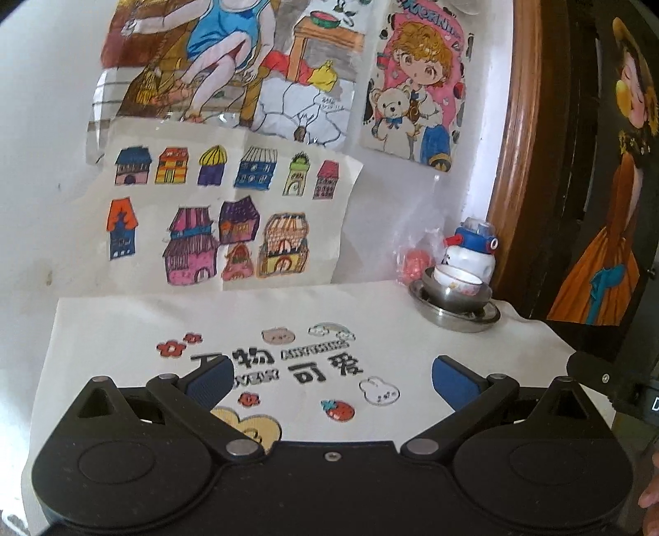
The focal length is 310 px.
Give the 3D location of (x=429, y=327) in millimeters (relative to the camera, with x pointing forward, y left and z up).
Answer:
(451, -148, -66)

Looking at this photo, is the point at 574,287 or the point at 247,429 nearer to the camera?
the point at 247,429

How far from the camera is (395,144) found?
50.1 centimetres

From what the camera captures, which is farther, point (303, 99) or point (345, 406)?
point (303, 99)

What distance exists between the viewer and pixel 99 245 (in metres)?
0.316

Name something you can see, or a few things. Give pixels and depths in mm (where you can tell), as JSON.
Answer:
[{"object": "steel plate", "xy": [455, 316], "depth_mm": 425}, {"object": "small white ceramic bowl", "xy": [455, 278]}, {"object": "printed tablecloth", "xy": [288, 330], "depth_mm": 374}]

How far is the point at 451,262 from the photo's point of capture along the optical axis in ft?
1.884

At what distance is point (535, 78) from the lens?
1.486 ft

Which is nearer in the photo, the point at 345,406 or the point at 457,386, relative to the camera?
the point at 457,386

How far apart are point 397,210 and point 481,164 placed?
26.9cm

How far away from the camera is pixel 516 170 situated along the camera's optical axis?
543mm

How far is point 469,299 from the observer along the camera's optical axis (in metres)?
0.450

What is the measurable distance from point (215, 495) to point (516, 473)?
0.056 m

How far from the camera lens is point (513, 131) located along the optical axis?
530mm

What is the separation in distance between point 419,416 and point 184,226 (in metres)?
0.361

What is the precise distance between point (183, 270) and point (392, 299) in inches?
13.42

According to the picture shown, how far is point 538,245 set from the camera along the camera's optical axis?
0.674 m

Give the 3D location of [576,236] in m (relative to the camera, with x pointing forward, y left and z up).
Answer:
(0.687, -0.716, 0.137)
